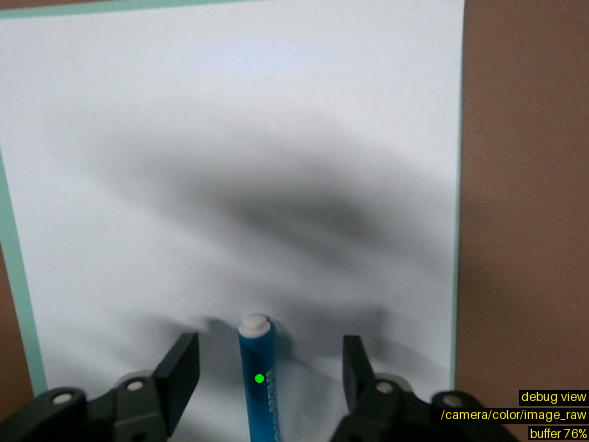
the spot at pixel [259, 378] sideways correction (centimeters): 0.6 left
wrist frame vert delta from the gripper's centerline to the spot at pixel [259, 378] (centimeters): 1.4 down
